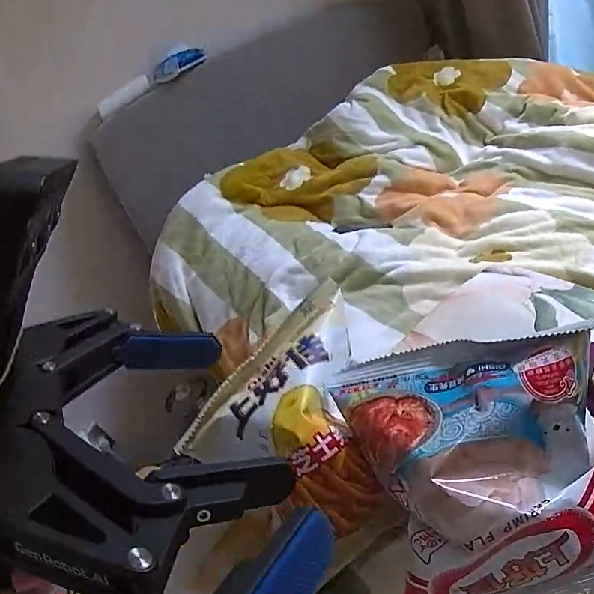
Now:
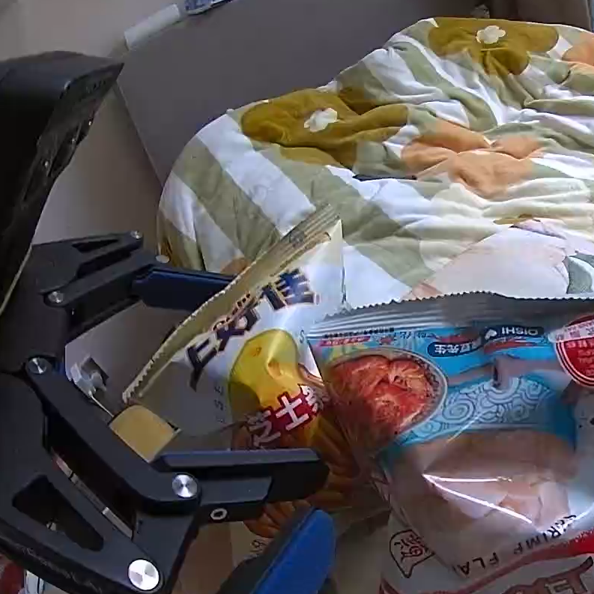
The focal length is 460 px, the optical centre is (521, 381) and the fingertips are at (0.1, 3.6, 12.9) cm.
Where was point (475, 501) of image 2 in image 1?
[471, 495]
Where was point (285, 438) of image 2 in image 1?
[322, 468]
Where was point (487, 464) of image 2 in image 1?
[478, 467]
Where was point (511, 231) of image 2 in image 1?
[483, 276]
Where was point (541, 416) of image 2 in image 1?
[514, 427]
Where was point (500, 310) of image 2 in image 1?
[476, 352]
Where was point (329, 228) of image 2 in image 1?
[332, 297]
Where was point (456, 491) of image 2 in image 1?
[456, 489]
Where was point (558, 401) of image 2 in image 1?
[525, 415]
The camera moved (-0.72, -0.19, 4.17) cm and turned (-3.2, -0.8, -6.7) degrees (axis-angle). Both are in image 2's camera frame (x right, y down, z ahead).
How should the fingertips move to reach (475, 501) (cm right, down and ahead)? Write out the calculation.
Same point in image 1: (471, 495)
Lens distortion: small
Corrected for the turn = (471, 495) rotated by (3.2, 0.8, 6.7) degrees = (467, 462)
Shift in y = 462 - 501 = -39 px
Pixels from centre = 462 - 381 = 81 px
Depth = (focal length · move down - pixels from centre · move ahead) / shift = (460 · (-0.19) - 81 · 4.17) / (-39) = (-87.4 - 337.77) / (-39) = -425.17 / (-39) = 10.9 cm
Right of the camera = (x - centre x) · depth / focal length = (475 - 521) · 10.9 / 460 = -1.1 cm
Down from the camera = (y - centre y) · depth / focal length = (501 - 381) · 10.9 / 460 = 2.8 cm
From the fingertips = (right, down, depth) - fingertips = (-1.1, 2.8, 10.9) - (0.1, 3.6, 12.9) = (-1.2, -0.8, -2.0) cm
Between the fingers? maybe
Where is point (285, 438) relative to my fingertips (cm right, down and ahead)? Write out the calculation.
Same point in image 1: (322, 468)
Lens distortion: large, but it has little effect on this depth
Corrected for the turn = (322, 468) rotated by (3.2, 0.8, 6.7) degrees = (324, 418)
Shift in x = 324 - 285 = 39 px
Pixels from centre = 324 - 521 = -197 px
Depth = (focal length · move right - pixels from centre · move ahead) / shift = (460 · (-0.72) - (-197) · 4.17) / 39 = (-331.2 - (-821.49)) / 39 = 490.29 / 39 = 12.6 cm
Right of the camera ≈ -7.2 cm
Down from the camera ≈ 1.7 cm
From the fingertips = (right, down, depth) - fingertips = (-7.2, 1.7, 12.6) - (0.1, 3.6, 12.9) = (-7.3, -1.9, -0.3) cm
Between the fingers? no
